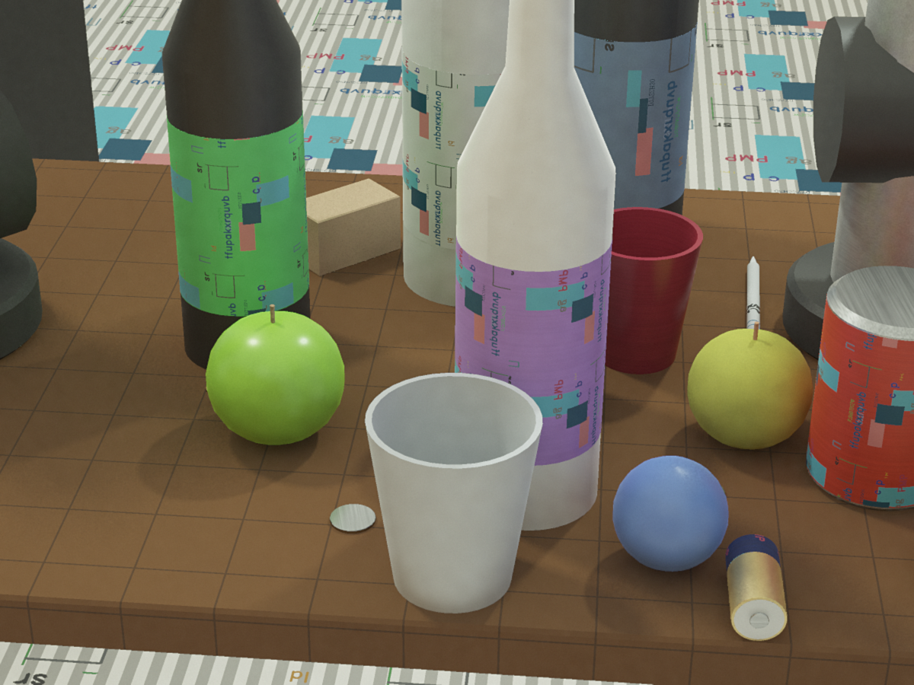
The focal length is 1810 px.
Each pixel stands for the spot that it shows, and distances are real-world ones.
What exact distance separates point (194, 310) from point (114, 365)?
0.062 meters

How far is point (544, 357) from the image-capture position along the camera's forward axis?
0.876 metres

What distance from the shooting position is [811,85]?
333.8cm

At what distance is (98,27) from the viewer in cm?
357.1

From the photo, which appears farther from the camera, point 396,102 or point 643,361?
point 396,102

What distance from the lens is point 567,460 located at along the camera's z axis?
0.912m

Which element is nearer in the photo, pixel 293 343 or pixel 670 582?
pixel 670 582

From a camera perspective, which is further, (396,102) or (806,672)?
(396,102)

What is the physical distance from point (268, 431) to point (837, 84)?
0.368 m

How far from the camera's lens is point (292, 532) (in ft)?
3.033

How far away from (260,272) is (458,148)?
0.475 feet

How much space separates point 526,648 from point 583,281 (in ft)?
0.581

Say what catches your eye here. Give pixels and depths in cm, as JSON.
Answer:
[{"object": "battery", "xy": [755, 587], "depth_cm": 84.6}]

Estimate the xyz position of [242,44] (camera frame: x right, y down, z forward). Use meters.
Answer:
(-0.114, -0.159, 0.963)

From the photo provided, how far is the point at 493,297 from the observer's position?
0.866m

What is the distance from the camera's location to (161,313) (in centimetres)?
112.1

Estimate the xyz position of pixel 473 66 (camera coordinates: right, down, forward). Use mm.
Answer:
(9, -160, 1050)

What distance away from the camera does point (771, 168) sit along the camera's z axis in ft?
9.906
